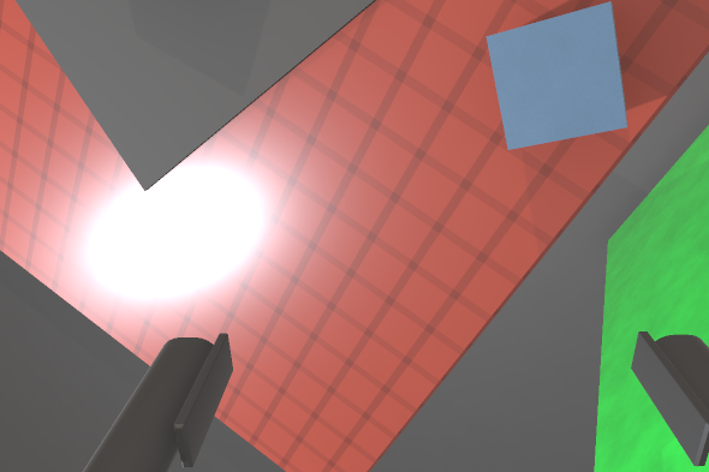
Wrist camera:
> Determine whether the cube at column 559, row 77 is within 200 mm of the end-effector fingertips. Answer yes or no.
Yes.
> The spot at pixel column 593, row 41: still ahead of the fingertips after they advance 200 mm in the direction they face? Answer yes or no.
No.
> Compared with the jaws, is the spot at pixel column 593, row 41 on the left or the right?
Right.
